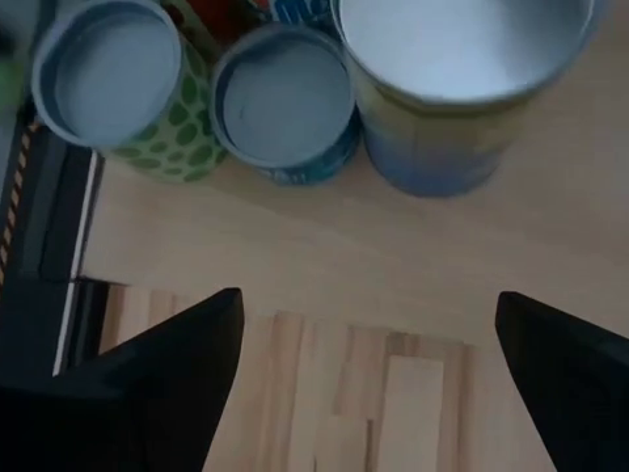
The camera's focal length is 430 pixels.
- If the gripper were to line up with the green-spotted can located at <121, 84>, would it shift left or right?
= left
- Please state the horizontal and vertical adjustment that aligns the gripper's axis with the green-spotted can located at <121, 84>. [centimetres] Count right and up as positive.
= (-10.1, 5.6)
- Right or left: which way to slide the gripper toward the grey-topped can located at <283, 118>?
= left
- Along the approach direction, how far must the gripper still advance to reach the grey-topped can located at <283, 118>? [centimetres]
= 9.4
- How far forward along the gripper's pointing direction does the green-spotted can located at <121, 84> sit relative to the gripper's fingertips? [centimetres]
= 8.7
